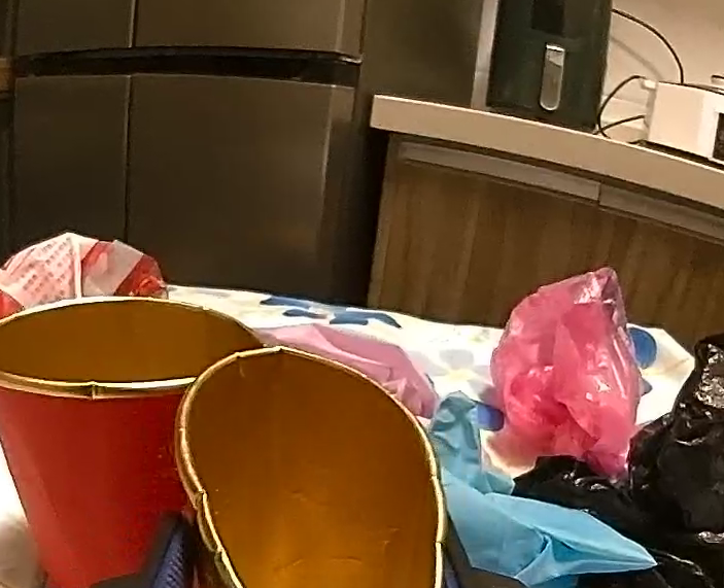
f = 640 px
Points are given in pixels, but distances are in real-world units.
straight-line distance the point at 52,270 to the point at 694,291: 805 mm
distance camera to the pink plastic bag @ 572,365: 259 mm
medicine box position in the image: No medicine box in this image
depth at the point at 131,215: 982 mm
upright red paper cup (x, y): 87,438
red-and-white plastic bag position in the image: 67,273
